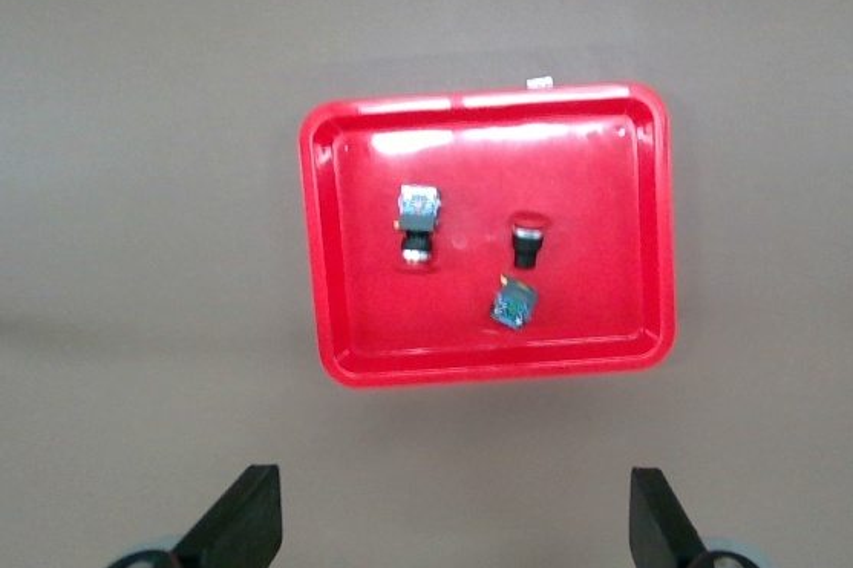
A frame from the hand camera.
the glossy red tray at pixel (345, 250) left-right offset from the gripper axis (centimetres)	left 13.4
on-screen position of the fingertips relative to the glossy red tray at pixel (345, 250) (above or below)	below
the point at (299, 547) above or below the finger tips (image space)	below
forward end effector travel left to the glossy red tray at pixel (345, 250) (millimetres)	409
